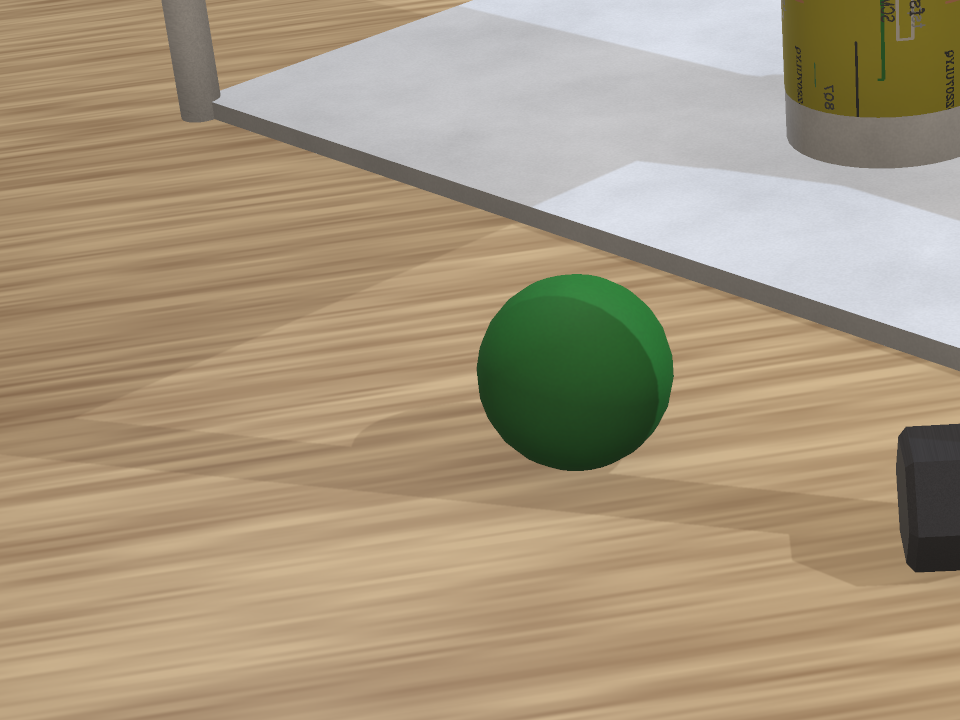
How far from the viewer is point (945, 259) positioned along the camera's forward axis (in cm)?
54.0

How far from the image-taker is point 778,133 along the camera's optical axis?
0.63 m

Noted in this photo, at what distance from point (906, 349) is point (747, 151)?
12.7cm

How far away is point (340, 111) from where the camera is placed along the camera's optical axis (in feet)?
2.25

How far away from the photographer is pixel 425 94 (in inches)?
27.23

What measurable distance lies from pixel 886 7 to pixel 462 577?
22.5 cm

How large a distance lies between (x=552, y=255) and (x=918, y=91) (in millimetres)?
109

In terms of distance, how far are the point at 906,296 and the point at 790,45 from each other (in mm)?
109

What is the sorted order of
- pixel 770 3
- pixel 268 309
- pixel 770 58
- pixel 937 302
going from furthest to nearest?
pixel 770 3 → pixel 770 58 → pixel 268 309 → pixel 937 302

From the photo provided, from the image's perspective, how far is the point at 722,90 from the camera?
667 millimetres

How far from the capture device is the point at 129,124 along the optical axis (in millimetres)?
713

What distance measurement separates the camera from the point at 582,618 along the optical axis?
1.385 feet

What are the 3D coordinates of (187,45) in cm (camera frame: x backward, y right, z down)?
(-69.6, -9.4, -10.1)

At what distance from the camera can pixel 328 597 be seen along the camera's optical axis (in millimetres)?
438

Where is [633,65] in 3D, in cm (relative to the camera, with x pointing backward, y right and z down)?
(-69.7, 5.0, -9.5)

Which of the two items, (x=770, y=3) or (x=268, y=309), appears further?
(x=770, y=3)

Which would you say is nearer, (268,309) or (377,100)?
(268,309)

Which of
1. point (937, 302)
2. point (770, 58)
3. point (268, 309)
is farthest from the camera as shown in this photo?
point (770, 58)

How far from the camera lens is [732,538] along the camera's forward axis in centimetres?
44.3

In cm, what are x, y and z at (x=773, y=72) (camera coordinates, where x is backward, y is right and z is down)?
(-67.7, 9.2, -9.0)

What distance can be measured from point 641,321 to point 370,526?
0.238ft

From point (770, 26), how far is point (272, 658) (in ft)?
1.21
